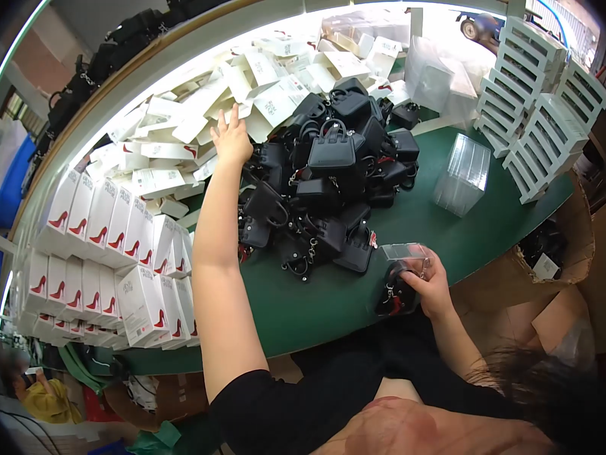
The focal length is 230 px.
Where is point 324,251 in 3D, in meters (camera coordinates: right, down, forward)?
(0.047, 0.052, 0.509)

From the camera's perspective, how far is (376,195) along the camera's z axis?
20.10 inches

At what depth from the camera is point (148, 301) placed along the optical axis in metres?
0.337

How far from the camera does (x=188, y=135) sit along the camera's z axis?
474mm

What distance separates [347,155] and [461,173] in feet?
0.804

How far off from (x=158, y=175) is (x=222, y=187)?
12.46 inches

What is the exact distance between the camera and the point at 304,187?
1.405ft

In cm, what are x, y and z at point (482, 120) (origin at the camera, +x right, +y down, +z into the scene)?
(53.2, -31.7, 48.2)

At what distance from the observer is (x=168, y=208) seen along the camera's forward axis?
58.6 cm

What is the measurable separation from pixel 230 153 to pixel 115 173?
465mm

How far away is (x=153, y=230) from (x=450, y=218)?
0.711 meters

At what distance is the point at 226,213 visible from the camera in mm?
360

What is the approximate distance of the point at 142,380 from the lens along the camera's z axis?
2.213ft

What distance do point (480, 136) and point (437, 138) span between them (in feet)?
0.570

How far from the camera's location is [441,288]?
32.7 cm

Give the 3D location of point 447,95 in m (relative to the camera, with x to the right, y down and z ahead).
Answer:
(0.401, -0.367, 0.476)

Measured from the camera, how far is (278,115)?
53.7 cm
